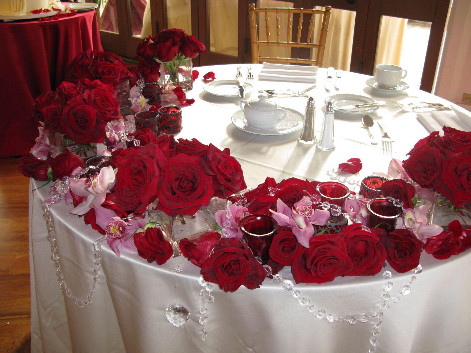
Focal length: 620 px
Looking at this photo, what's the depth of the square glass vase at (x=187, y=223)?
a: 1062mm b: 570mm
a
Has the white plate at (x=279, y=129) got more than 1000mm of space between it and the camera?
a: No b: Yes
b
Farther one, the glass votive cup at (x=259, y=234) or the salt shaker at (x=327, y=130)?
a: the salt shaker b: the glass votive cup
a
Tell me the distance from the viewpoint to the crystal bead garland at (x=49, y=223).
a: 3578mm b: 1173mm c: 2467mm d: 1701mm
b
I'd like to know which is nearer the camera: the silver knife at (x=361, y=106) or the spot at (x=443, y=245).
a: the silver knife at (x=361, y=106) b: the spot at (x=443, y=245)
b
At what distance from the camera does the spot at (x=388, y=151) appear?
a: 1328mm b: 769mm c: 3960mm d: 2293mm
a
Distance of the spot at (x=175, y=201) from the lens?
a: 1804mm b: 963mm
b
